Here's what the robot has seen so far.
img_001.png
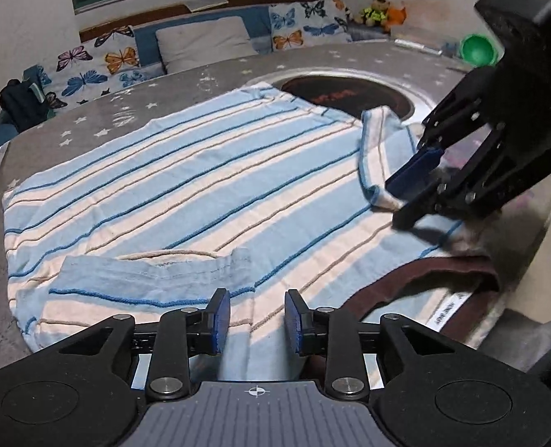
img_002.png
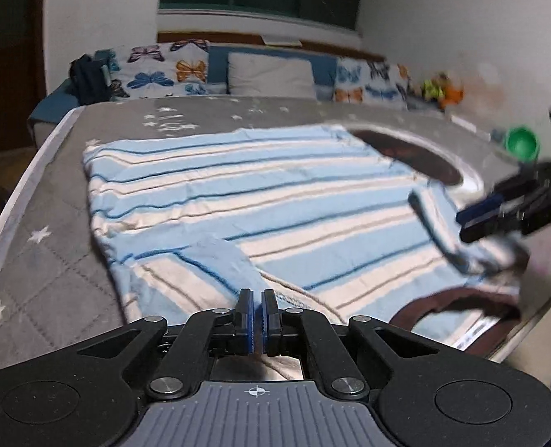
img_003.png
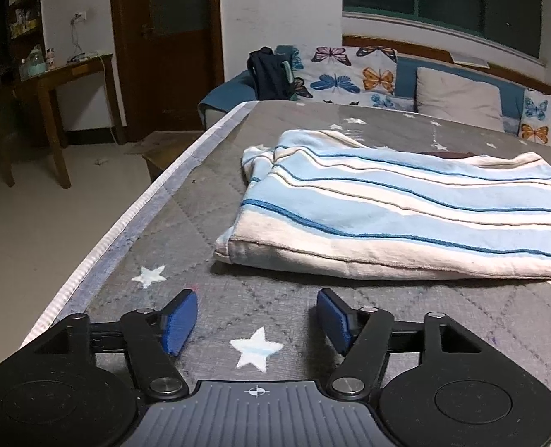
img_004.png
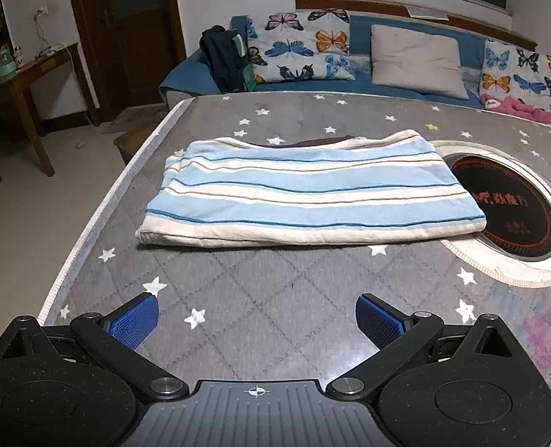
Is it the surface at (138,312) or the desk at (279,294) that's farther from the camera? The desk at (279,294).
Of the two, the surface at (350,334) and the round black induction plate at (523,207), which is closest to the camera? The surface at (350,334).
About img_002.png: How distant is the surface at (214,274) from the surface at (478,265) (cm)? About 24.7 cm.
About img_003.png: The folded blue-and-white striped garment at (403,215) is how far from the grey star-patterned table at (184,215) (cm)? About 17.1 cm.
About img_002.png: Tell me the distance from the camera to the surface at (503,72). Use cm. About 154.6 cm.
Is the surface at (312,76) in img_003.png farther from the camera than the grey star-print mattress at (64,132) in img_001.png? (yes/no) Yes.
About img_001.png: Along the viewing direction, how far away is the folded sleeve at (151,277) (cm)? About 18.6 cm.
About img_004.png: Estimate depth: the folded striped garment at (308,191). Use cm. About 37.6 cm.
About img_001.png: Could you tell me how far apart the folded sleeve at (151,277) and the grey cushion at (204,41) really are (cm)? About 190.0 cm.
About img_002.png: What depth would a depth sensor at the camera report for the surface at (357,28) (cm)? About 283.8 cm.
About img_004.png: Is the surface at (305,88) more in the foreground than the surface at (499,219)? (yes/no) No.
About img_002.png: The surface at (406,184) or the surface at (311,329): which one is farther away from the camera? The surface at (406,184).
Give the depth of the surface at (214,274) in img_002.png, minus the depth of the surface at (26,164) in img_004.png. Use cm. -176.4 cm.
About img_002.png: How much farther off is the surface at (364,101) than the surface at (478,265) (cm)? About 184.5 cm.
